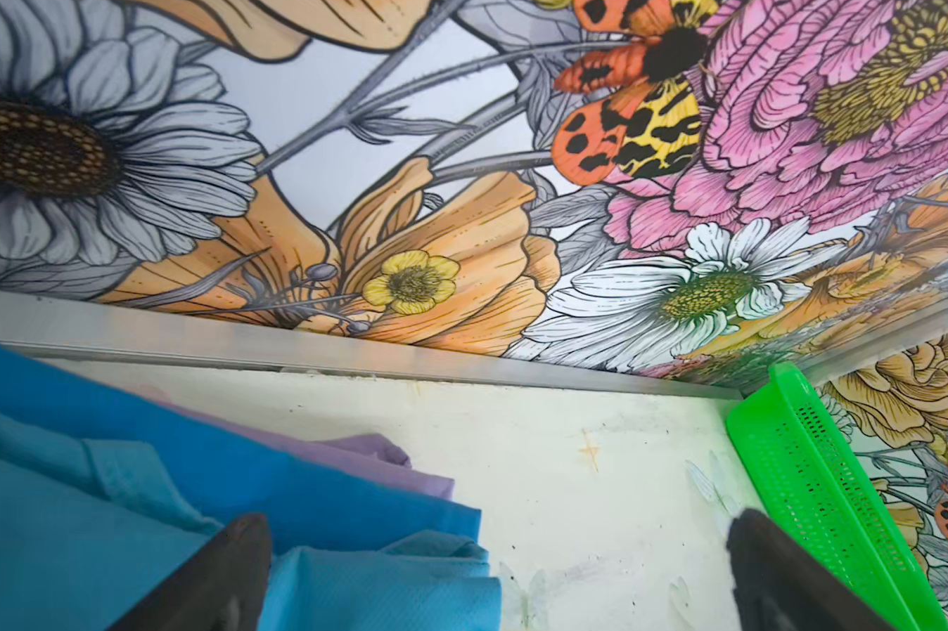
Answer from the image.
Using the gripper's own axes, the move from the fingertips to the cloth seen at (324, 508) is 0.065 m left, 0.066 m down and 0.061 m forward.
